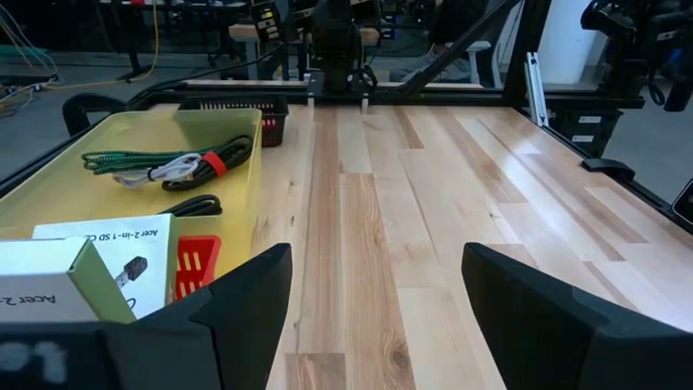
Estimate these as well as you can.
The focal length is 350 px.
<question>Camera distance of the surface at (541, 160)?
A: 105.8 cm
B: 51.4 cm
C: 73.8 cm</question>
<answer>B</answer>
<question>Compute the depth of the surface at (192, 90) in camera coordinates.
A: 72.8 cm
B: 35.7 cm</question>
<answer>A</answer>
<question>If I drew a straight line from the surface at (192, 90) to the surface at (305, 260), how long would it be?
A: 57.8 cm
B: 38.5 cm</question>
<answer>A</answer>
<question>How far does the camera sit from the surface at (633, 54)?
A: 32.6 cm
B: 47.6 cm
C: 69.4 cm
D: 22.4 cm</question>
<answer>C</answer>
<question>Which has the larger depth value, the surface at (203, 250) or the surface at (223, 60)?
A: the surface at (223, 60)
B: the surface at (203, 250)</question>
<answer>A</answer>
